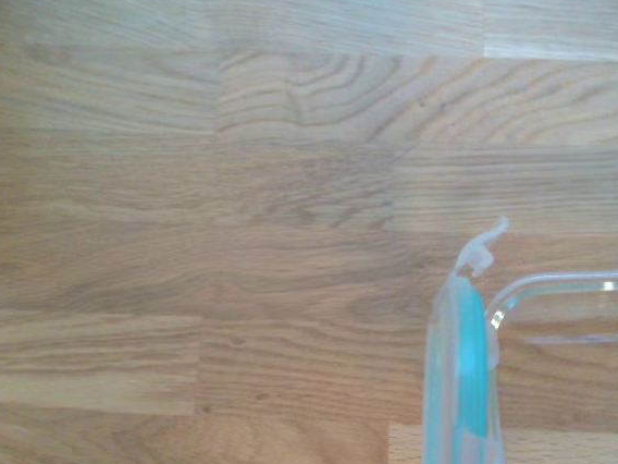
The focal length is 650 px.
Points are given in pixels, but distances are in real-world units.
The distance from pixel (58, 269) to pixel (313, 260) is 13.7 centimeters.
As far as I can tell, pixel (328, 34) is 37.6 centimeters from the camera.
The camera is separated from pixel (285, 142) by 36.5 centimeters.
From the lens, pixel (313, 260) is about 35.1 centimeters away.
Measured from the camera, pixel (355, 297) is 34.7 centimeters away.
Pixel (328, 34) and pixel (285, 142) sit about 6.9 centimeters from each other.
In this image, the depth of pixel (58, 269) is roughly 35.6 centimeters.
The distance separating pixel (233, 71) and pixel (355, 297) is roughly 14.6 centimeters.
